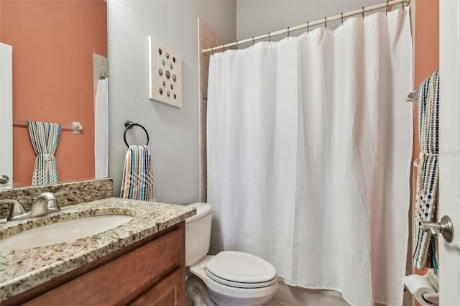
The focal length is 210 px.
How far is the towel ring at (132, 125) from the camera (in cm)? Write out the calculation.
Opposite edges: (128, 120), (128, 147)
Actual size ≈ 14.1 cm
Apparent size = 147 − 120 = 27 px
Depth = focal length × actual size / apparent size = 210 × 14.1 / 27 = 109.7 cm
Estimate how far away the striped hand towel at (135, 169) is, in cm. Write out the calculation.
Opposite edges: (142, 145), (136, 199)
Actual size ≈ 27.4 cm
Apparent size = √((142 − 136)² + (199 − 145)²) = 54 px
Depth = focal length × actual size / apparent size = 210 × 27.4 / 54 = 106.6 cm
